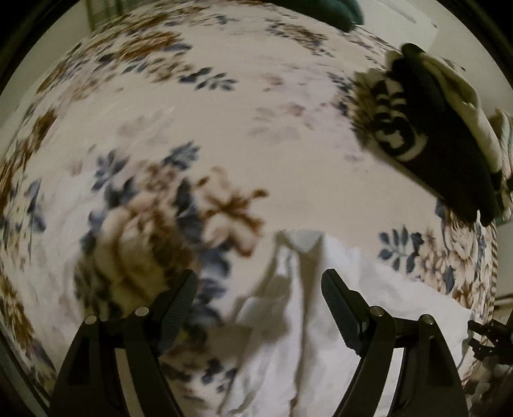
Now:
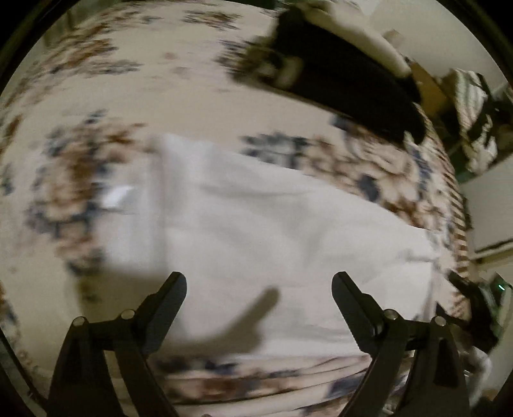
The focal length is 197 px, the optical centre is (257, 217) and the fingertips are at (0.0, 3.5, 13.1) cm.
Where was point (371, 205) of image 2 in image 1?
[449, 299]
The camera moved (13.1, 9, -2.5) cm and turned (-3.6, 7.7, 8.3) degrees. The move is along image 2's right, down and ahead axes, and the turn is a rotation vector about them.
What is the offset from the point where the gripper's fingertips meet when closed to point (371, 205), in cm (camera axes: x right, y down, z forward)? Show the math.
In image 1: (449, 299)
Lens distortion: too large to triangulate
Depth ≈ 22.8 cm
Right of the camera ≈ 14.9 cm
Down from the camera ≈ -1.6 cm
Offset = (right, down, depth) − fingertips = (14.9, -1.6, 22.8) − (0.0, 3.5, 13.1) = (14.9, -5.1, 9.7) cm
Between the fingers? no
